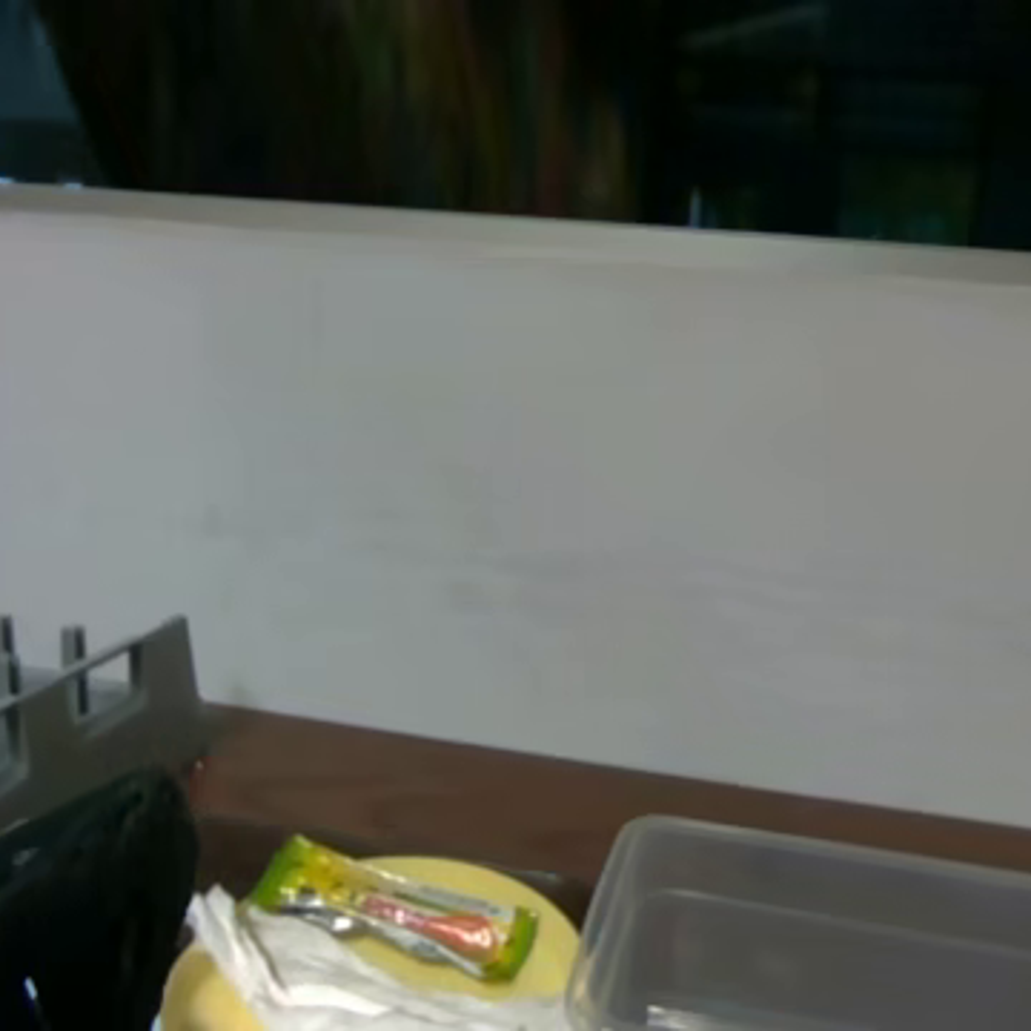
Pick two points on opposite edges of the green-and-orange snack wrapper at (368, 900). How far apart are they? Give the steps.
Actual size ~ 13.6 cm
Endpoints: (268, 869), (527, 951)
Size in pixels = sqrt((527 - 268)**2 + (951 - 869)**2) = 272 px
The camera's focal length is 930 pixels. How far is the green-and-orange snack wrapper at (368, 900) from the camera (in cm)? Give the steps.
Distance from the camera = focal length * actual size / size in pixels = 930 * 13.6 / 272 = 46.5 cm
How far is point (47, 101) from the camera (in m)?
0.692
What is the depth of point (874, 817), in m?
0.630
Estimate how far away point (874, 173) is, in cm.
61.5
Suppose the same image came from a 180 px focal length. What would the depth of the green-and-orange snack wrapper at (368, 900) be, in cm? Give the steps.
Distance from the camera = focal length * actual size / size in pixels = 180 * 13.6 / 272 = 9.0 cm
